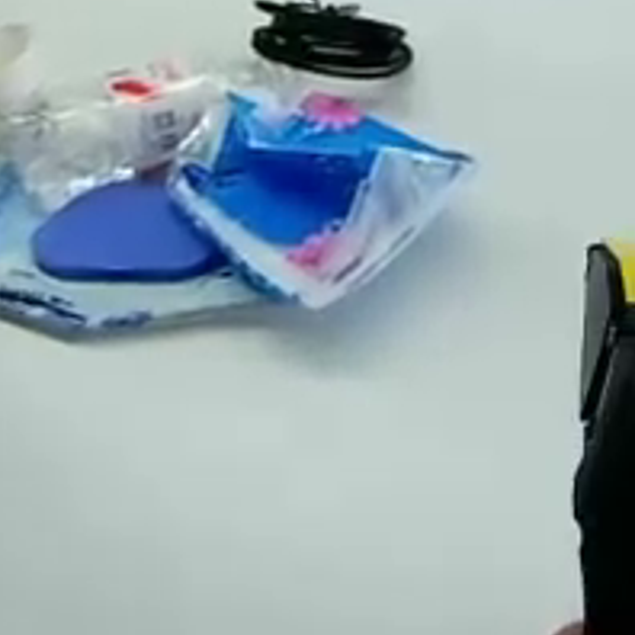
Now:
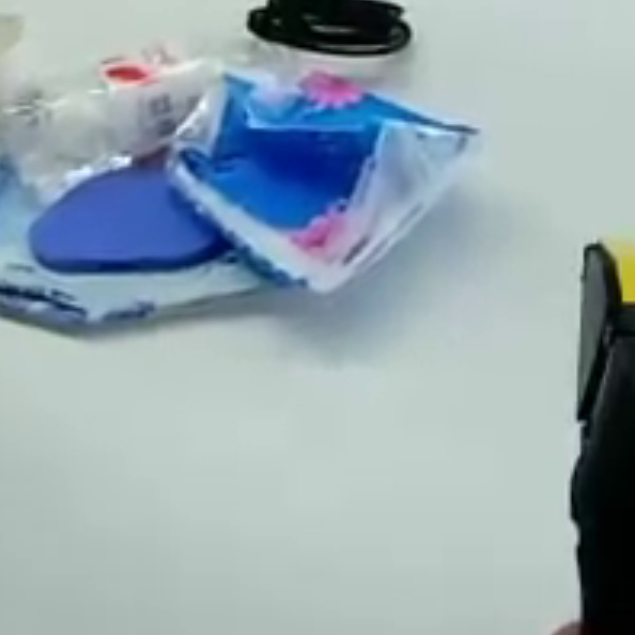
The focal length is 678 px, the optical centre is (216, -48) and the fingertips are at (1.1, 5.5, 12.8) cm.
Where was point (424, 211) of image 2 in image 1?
[415, 234]
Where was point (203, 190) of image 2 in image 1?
[203, 205]
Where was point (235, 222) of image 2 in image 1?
[233, 237]
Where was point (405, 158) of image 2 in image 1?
[399, 183]
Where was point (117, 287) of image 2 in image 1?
[116, 295]
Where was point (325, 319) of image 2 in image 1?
[317, 332]
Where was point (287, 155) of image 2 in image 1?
[285, 173]
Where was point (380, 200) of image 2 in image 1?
[373, 222]
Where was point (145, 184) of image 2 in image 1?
[147, 196]
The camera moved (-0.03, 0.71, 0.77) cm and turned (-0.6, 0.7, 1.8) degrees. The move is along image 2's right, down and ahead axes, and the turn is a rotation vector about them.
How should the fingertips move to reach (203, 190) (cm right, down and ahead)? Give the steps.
Same point in image 1: (203, 205)
Lens distortion: small
Corrected for the turn = (203, 205) rotated by (0.6, -0.7, -1.8) degrees = (203, 197)
Shift in y = 197 - 190 = 7 px, too small to triangulate
Depth by eye ≈ 31.8 cm
Right of the camera ≈ -0.7 cm
Down from the camera ≈ 11.7 cm
Offset = (right, down, depth) - fingertips = (-0.7, 11.7, 31.8) - (1.1, 5.5, 12.8) = (-1.8, 6.2, 19.0) cm
Between the fingers? no
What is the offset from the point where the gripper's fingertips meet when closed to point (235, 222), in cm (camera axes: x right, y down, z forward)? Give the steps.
Same point in image 1: (233, 237)
Lens distortion: too large to triangulate
Depth by eye ≈ 28.7 cm
Right of the camera ≈ 0.8 cm
Down from the camera ≈ 12.1 cm
Offset = (right, down, depth) - fingertips = (0.8, 12.1, 28.7) - (1.1, 5.5, 12.8) = (-0.3, 6.6, 15.9) cm
Between the fingers? no
